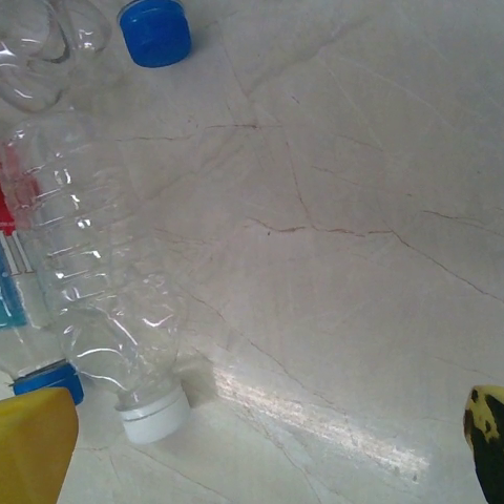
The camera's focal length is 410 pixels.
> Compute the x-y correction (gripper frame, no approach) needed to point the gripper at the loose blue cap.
left by 0.050 m / up by 0.081 m
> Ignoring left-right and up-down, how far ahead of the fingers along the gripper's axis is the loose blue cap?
about 0.139 m
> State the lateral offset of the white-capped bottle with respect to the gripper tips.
left by 0.075 m
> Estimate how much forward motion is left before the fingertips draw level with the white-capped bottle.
about 0.092 m
